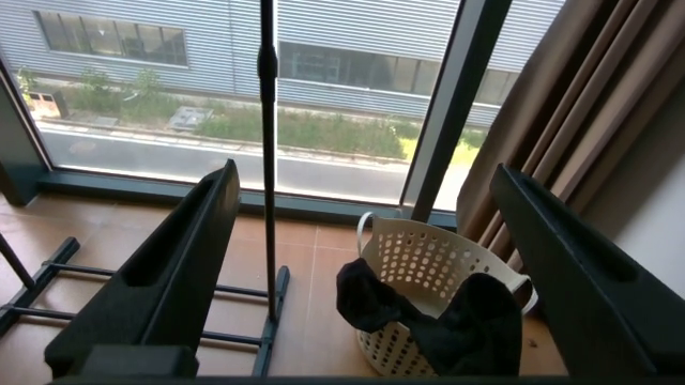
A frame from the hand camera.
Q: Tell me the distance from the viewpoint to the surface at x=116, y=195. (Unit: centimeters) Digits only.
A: 114.9
